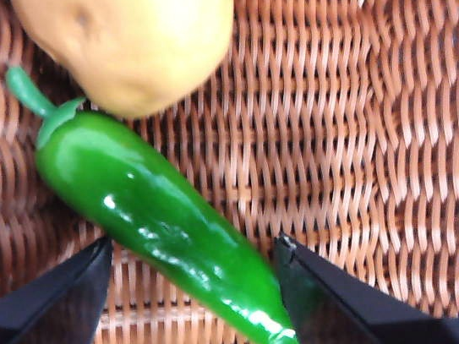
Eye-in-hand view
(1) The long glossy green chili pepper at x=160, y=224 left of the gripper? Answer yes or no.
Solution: Yes
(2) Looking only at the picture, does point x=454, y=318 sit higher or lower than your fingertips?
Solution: In the picture, point x=454, y=318 appears lower than the fingertips.
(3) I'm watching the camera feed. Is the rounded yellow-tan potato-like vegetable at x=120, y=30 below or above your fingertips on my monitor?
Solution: In the shot, the rounded yellow-tan potato-like vegetable at x=120, y=30 is above the fingertips.
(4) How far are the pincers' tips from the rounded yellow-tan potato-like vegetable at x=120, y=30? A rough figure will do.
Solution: The straight-line distance between the gripper tips and the rounded yellow-tan potato-like vegetable at x=120, y=30 is 7 cm.
